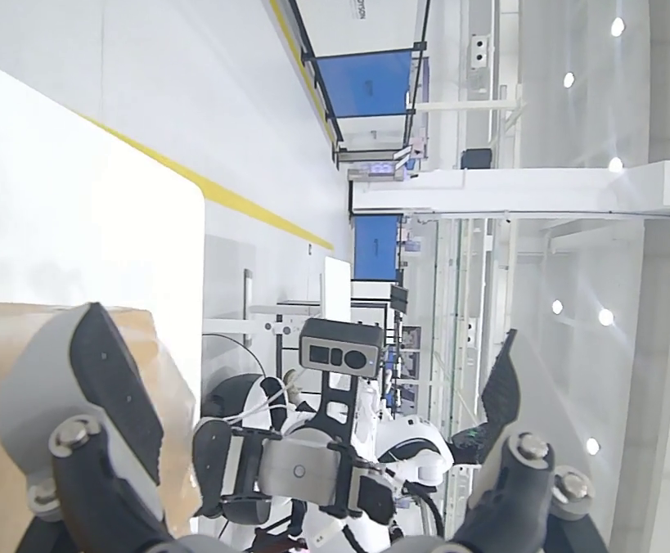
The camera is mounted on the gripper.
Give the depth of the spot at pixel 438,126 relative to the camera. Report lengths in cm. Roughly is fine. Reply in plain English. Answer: From the viewpoint of this photo, the spot at pixel 438,126 is 575 cm away.
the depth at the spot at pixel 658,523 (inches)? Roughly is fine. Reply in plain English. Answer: The estimated depth of the spot at pixel 658,523 from the camera is 157 in.
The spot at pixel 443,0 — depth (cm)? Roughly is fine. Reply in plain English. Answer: From where the picture was taken, the spot at pixel 443,0 is about 504 cm away.
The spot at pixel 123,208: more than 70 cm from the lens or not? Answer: no
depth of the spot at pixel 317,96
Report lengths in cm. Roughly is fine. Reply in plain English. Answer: The camera is separated from the spot at pixel 317,96 by 439 cm.
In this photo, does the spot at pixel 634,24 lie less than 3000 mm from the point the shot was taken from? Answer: no
